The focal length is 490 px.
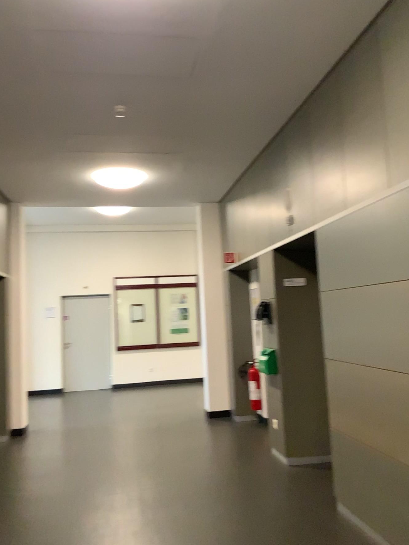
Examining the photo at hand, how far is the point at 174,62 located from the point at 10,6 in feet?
3.36

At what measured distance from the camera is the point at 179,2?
2615 millimetres

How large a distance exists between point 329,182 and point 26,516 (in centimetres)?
331

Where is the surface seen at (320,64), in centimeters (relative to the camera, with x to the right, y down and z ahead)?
(79, -141, 333)

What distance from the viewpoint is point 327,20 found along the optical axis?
112 inches

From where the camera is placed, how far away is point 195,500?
3851mm

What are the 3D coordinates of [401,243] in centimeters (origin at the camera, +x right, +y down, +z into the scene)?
(105, -16, 261)

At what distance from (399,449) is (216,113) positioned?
9.19 ft

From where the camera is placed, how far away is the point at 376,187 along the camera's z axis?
9.39 ft

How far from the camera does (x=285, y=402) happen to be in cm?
477

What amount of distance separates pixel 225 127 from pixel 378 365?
8.11 feet

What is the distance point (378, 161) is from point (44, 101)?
8.00 ft

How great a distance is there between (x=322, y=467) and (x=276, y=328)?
52.2 inches

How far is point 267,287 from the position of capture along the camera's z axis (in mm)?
4890

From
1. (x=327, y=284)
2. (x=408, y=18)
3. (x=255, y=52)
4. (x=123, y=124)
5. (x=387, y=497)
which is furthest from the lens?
(x=123, y=124)

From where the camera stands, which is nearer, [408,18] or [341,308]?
[408,18]

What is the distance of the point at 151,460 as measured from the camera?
486cm

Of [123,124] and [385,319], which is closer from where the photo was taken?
[385,319]

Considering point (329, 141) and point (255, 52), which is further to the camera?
point (329, 141)

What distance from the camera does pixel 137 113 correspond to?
13.0ft

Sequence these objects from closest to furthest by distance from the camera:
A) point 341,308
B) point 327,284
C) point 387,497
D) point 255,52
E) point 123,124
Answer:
point 387,497 < point 255,52 < point 341,308 < point 327,284 < point 123,124

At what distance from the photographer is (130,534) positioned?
3.34 meters

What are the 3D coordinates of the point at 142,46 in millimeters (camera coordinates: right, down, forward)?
(-379, -1379, 3001)
